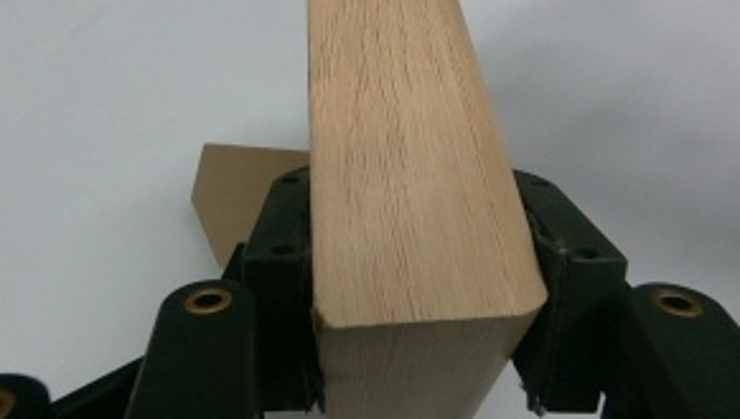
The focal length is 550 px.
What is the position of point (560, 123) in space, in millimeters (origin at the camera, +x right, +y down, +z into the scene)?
(88, -40, 256)

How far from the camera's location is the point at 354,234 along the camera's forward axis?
0.065 meters

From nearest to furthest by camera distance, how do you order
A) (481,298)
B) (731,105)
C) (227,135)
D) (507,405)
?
(481,298)
(507,405)
(227,135)
(731,105)

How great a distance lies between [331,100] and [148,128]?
19.1 centimetres

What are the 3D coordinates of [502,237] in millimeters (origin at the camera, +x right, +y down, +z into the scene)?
(15, 3, 65)

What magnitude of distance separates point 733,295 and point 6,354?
0.838 ft

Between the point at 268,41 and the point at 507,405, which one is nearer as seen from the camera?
the point at 507,405

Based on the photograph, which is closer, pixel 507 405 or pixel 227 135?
pixel 507 405

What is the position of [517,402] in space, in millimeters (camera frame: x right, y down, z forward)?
(47, 62, 178)

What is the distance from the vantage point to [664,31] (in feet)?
0.995

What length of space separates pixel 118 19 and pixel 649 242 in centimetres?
27.8

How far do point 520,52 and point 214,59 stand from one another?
156mm

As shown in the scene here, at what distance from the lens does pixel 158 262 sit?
202 mm

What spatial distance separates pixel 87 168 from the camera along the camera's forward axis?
0.742ft

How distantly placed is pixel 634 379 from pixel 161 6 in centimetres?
30.3

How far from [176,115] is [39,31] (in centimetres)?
10.2

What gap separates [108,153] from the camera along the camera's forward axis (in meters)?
0.232

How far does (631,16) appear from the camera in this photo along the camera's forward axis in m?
0.310

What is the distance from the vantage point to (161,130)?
24.0cm

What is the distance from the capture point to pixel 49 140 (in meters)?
0.234

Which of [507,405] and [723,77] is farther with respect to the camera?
[723,77]

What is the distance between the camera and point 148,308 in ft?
0.626

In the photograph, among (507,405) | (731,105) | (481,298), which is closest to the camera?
(481,298)
